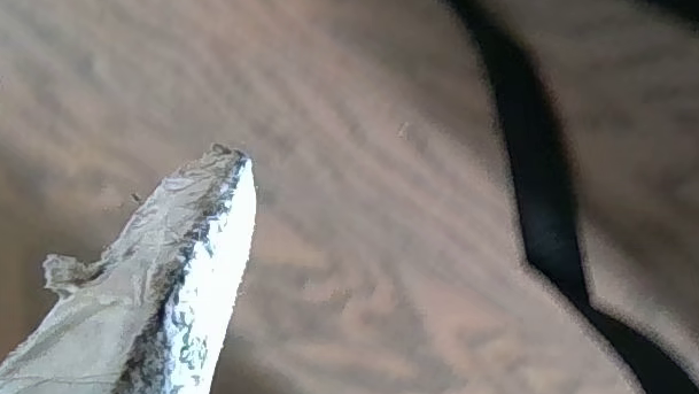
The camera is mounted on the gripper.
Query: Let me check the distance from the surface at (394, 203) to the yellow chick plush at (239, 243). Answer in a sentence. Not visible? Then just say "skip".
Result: skip
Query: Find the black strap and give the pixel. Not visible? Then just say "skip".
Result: (537, 190)
